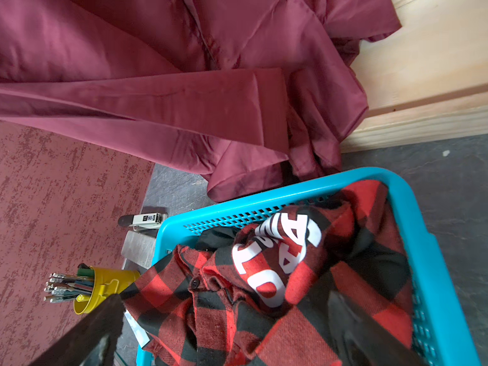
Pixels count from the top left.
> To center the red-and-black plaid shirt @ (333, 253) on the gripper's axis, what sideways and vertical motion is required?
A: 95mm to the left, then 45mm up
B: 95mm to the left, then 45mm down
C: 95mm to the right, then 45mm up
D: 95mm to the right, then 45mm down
D
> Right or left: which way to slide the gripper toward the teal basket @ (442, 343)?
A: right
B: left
A
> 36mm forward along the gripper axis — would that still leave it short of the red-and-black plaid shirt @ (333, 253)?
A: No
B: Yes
B
